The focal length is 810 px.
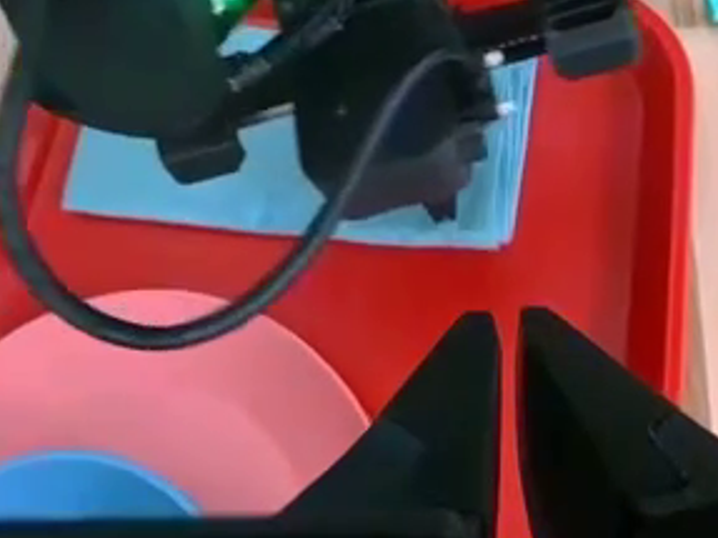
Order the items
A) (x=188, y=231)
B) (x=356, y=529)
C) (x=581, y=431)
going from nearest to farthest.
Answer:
(x=356, y=529), (x=581, y=431), (x=188, y=231)

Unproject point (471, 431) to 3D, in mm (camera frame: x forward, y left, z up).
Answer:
(71, -10, -14)

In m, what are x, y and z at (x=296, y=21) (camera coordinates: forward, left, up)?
(0.254, 0.019, 0.079)

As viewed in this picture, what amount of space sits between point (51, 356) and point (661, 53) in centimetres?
33.0

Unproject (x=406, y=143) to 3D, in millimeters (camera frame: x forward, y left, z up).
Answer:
(235, -14, 37)

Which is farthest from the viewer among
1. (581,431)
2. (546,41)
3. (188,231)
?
(188,231)

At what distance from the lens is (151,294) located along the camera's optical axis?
1.321 ft

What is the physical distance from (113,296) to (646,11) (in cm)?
29.9

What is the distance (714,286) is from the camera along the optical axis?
0.36 m

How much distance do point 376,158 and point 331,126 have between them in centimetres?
1.8

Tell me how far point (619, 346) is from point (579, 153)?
9.6 cm

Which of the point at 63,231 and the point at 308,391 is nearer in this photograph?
the point at 308,391

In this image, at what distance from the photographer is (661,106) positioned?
1.233 feet

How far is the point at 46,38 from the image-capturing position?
20.6 centimetres

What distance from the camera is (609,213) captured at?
0.38 meters

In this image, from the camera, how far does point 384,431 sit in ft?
0.23

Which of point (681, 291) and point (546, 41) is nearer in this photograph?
point (546, 41)

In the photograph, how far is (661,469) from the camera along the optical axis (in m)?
0.06

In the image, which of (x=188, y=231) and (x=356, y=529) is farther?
(x=188, y=231)

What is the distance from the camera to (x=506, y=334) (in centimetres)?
9.5

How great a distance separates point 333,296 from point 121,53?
8.20 inches

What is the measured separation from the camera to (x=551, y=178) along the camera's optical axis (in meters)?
0.39

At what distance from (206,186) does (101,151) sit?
6.7cm
